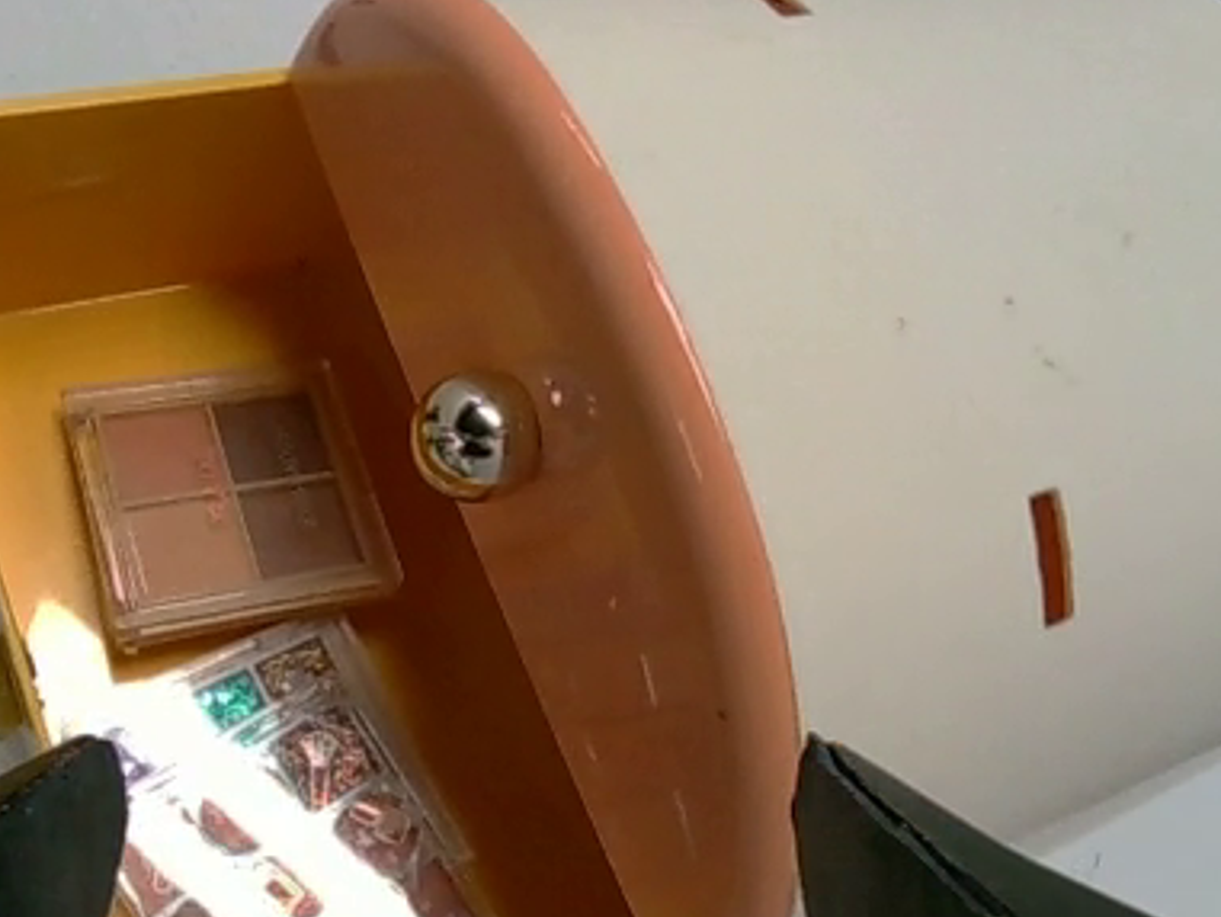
the palette at pixel (229, 501) span across	2.6 inches
depth to the palette at pixel (229, 501)	12.0 inches
